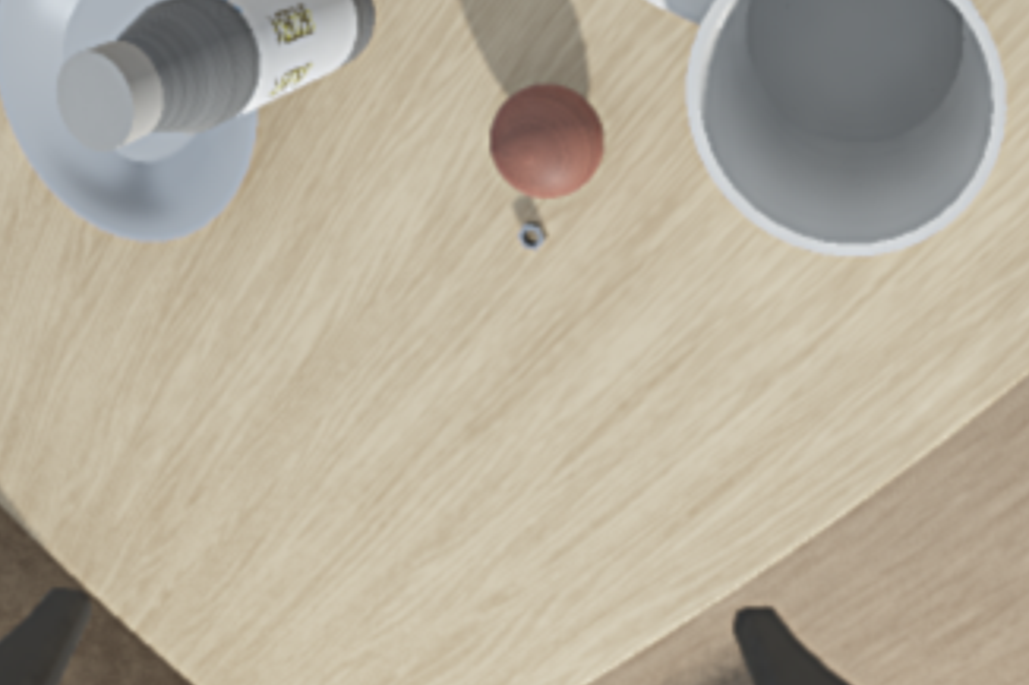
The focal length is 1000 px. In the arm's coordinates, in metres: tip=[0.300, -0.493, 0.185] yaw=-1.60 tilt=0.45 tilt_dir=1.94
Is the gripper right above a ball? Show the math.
Ball: at (547, 140)
Where the gripper would land: (745, 81)
Error right in the image: about -0.056 m
Error up in the image: about -0.021 m
Image right, in the arm's axes = (cos(yaw), sin(yaw)) = (cos(-1.60), sin(-1.60)) = (-0.029, -1.000)
Image up, in the arm's axes = (-sin(yaw), cos(yaw)) = (1.000, -0.029)
Move = error right * image right + error up * image up = -0.056 * (-0.029, -1.000) + (-0.021) * (1.000, -0.029) = (-0.019, 0.057) m
Target = tip + move = (0.300, -0.493) + (-0.019, 0.057) = (0.281, -0.436) m
Distance to move = sqrt((-0.019)^2 + 0.057^2) = 0.060 m
Lined up (within 0.02 m)? 0.060 >= 0.02, so no
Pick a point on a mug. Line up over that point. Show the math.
Mug: at (831, 80)
Where the gripper would land: (745, 81)
Error right in the image: about 0.029 m
Error up in the image: about 0.007 m
Image right, in the arm's axes = (cos(yaw), sin(yaw)) = (cos(-1.60), sin(-1.60)) = (-0.029, -1.000)
Image up, in the arm's axes = (-sin(yaw), cos(yaw)) = (1.000, -0.029)
Move = error right * image right + error up * image up = 0.029 * (-0.029, -1.000) + 0.007 * (1.000, -0.029) = (0.006, -0.029) m
Target = tip + move = (0.300, -0.493) + (0.006, -0.029) = (0.306, -0.522) m
Distance to move = sqrt(0.006^2 + (-0.029)^2) = 0.030 m
Already lined up (within 0.02 m)? 0.030 >= 0.02, so no
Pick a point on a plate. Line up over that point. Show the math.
Plate: at (83, 7)
Where the gripper would land: (745, 81)
Error right in the image: about -0.284 m
Error up in the image: about -0.001 m
Image right, in the arm's axes = (cos(yaw), sin(yaw)) = (cos(-1.60), sin(-1.60)) = (-0.029, -1.000)
Image up, in the arm's axes = (-sin(yaw), cos(yaw)) = (1.000, -0.029)
Move = error right * image right + error up * image up = -0.284 * (-0.029, -1.000) + (-0.001) * (1.000, -0.029) = (0.007, 0.284) m
Target = tip + move = (0.300, -0.493) + (0.007, 0.284) = (0.307, -0.209) m
Distance to move = sqrt(0.007^2 + 0.284^2) = 0.284 m
Already lined up (within 0.02 m)? 0.284 >= 0.02, so no
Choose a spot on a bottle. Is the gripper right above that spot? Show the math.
Bottle: at (216, 52)
Where the gripper would land: (745, 81)
Error right in the image: about -0.142 m
Error up in the image: about 0.011 m
Image right, in the arm's axes = (cos(yaw), sin(yaw)) = (cos(-1.60), sin(-1.60)) = (-0.029, -1.000)
Image up, in the arm's axes = (-sin(yaw), cos(yaw)) = (1.000, -0.029)
Move = error right * image right + error up * image up = -0.142 * (-0.029, -1.000) + 0.011 * (1.000, -0.029) = (0.015, 0.142) m
Target = tip + move = (0.300, -0.493) + (0.015, 0.142) = (0.315, -0.351) m
Distance to move = sqrt(0.015^2 + 0.142^2) = 0.143 m
Lined up (within 0.02 m)? 0.143 >= 0.02, so no
